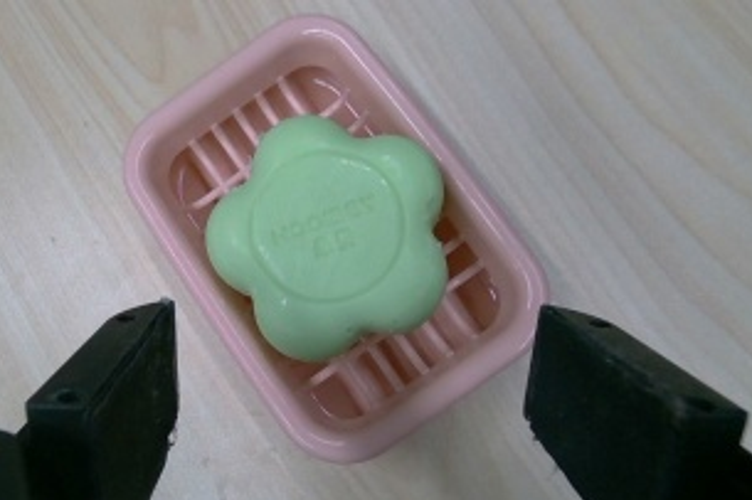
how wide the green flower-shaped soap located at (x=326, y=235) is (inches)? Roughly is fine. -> 2 in.
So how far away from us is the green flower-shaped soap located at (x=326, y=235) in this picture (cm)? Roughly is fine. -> 13 cm.
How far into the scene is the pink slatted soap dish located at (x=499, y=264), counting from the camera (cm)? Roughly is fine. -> 15 cm.
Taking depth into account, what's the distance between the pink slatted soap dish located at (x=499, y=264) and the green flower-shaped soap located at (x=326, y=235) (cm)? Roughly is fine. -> 5 cm.
